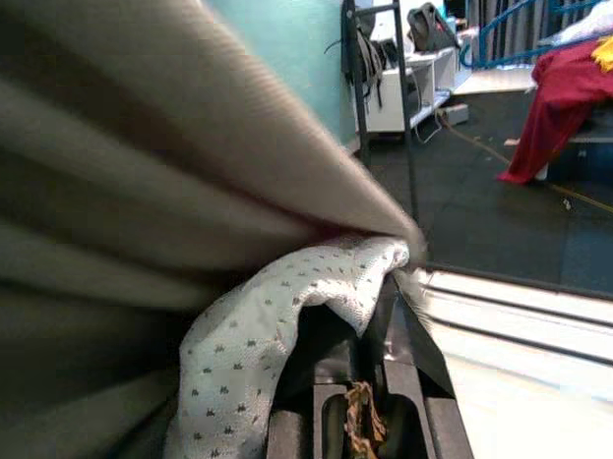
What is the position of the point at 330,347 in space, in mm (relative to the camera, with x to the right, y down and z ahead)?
(4, 20, 68)

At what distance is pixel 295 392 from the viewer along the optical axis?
65mm

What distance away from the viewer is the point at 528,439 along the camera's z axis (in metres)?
0.804

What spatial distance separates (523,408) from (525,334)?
180 millimetres

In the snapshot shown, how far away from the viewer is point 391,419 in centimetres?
6.3

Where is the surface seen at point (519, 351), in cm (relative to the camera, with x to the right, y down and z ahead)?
(49.8, 28.6, 93.5)

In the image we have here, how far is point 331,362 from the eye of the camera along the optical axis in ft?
0.218

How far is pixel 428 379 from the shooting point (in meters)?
0.066

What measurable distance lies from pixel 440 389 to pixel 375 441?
0.014 m

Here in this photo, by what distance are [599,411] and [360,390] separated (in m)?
1.019

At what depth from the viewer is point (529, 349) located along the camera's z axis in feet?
3.063

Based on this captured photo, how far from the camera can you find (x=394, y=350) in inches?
2.63

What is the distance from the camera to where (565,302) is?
3.281ft

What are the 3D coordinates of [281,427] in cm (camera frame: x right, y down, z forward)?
(-0.4, 3.0, 6.2)

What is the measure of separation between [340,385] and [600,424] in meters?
1.008

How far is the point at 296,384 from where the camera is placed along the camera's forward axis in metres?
0.066
